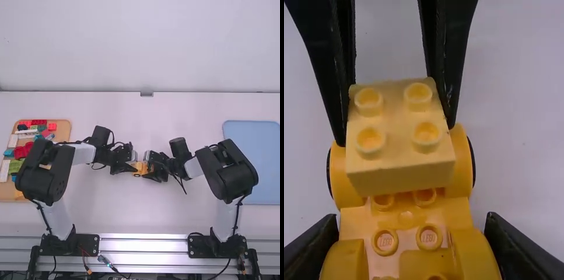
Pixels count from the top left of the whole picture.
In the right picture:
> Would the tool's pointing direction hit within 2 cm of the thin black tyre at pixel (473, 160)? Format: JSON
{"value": false}
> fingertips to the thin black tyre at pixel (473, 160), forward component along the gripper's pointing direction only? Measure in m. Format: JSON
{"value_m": 0.013}
